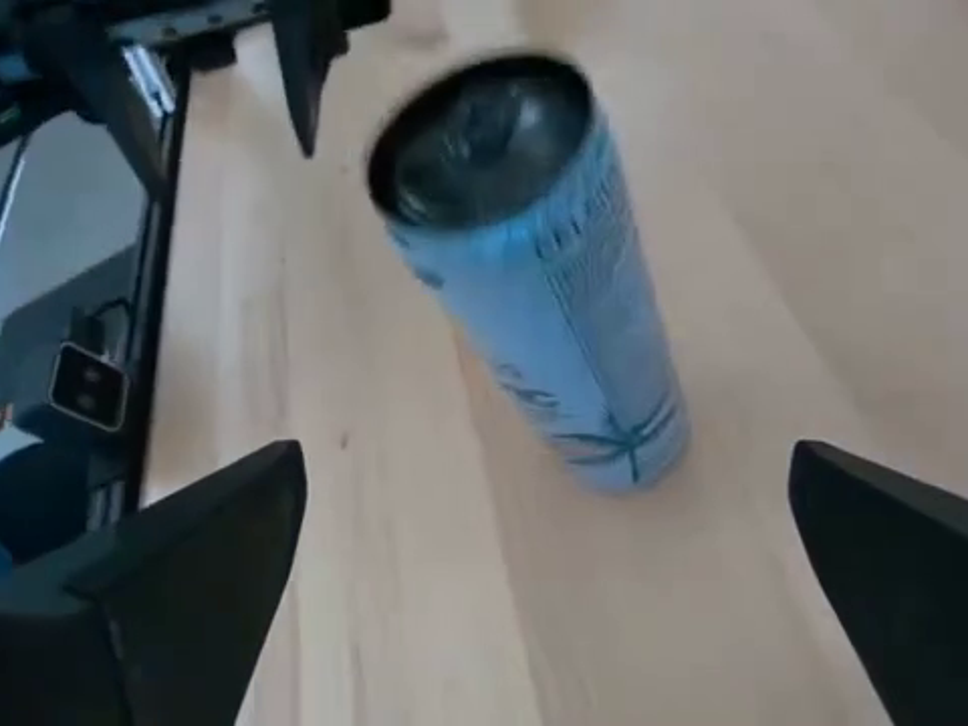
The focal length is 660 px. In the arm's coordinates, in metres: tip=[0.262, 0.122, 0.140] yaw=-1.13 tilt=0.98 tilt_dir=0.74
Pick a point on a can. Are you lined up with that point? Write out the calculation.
Can: pixel (511, 245)
Spot straight below the gripper: (697, 625)
Error right in the image ≈ -0.010 m
Error up in the image ≈ 0.058 m
Image right, in the arm's axes = (cos(yaw), sin(yaw)) = (cos(-1.13), sin(-1.13)) = (0.427, -0.904)
Image up, in the arm's axes = (-sin(yaw), cos(yaw)) = (0.904, 0.427)
Move = error right * image right + error up * image up = -0.010 * (0.427, -0.904) + 0.058 * (0.904, 0.427) = (0.048, 0.034) m
Goal = tip + move = (0.262, 0.122) + (0.048, 0.034) = (0.310, 0.156) m
Length of the move = sqrt(0.048^2 + 0.034^2) = 0.059 m
Lined up (within 0.02 m)? 0.059 >= 0.02, so no
